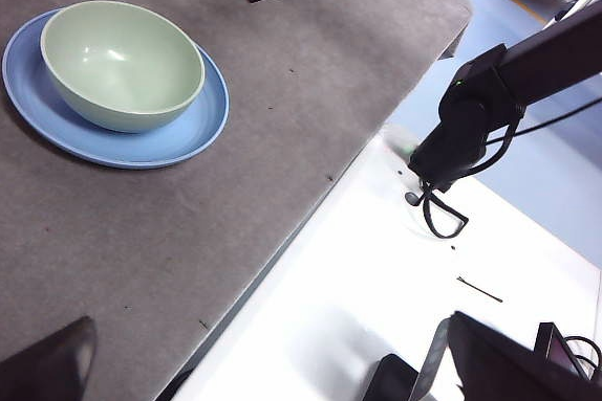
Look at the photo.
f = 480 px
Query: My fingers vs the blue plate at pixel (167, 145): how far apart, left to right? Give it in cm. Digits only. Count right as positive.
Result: -10.1
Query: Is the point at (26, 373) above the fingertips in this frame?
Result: no
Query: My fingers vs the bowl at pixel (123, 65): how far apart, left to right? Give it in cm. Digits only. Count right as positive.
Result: -15.1
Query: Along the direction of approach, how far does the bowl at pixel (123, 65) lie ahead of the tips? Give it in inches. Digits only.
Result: 15.4
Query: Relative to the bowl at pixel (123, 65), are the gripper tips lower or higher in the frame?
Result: lower
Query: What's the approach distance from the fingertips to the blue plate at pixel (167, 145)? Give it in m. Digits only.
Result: 0.336
